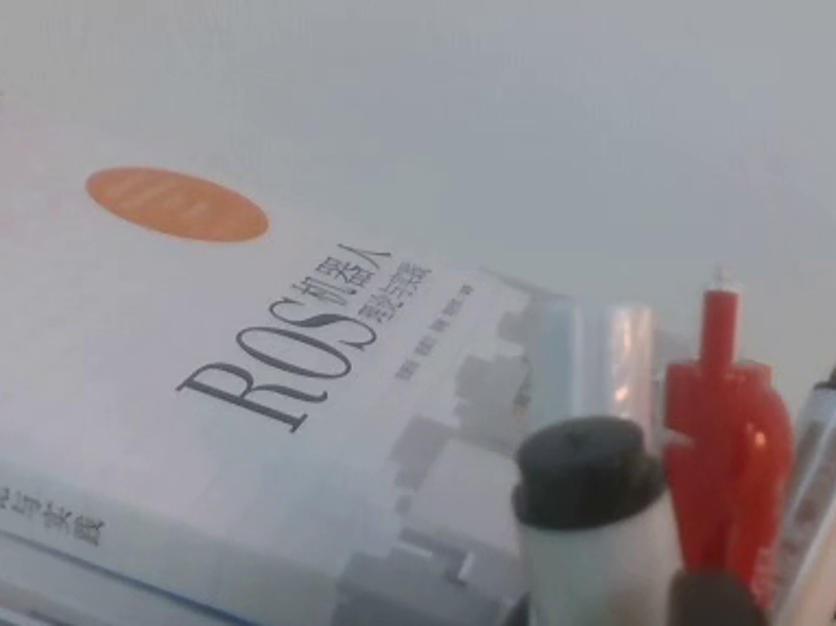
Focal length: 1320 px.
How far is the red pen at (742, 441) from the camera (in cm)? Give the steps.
Actual size: about 1.3 cm
Opposite edges: (675, 439), (791, 443)
Size in pixels = sqrt((791 - 675)^2 + (443 - 439)^2) = 116 px
Depth = focal length * actual size / size in pixels = 1320 * 1.3 / 116 = 14.8 cm
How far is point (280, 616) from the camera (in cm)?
24.6
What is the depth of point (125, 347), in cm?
29.1
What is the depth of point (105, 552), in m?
0.25
